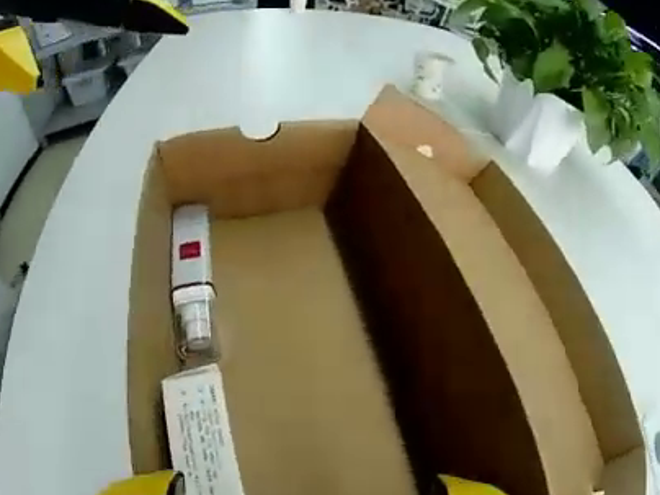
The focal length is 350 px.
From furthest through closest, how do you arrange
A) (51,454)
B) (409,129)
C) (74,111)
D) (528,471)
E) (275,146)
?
(74,111) > (409,129) > (275,146) > (51,454) > (528,471)

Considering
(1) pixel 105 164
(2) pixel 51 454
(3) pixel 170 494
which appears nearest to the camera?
(3) pixel 170 494

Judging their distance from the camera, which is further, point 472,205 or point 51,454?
point 472,205

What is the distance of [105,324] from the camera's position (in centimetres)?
20.7

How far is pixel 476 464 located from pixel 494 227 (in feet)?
0.702

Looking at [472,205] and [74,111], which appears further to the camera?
[74,111]

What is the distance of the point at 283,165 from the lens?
0.853 ft

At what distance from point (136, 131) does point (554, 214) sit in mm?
551

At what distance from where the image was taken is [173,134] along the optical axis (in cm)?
38.2

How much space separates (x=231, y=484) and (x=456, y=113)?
59.3cm

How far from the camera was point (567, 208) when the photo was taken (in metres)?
0.408

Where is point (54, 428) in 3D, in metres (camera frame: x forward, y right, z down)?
(0.148, -0.181, 0.109)

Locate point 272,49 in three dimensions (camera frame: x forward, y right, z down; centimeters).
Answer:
(65.9, -11.4, -44.0)

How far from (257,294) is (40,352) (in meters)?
0.178

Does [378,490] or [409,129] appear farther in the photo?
[409,129]

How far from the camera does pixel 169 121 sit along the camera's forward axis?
0.405 meters

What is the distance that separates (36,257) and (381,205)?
1.011ft

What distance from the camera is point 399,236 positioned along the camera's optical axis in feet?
0.707

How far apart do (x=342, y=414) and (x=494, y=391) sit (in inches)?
3.70

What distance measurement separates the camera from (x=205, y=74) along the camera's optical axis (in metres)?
0.535

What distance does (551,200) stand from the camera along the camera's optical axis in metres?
0.410

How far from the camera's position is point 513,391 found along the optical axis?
0.124 meters

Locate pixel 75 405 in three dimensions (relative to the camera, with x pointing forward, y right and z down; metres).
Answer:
(0.163, -0.167, 0.096)
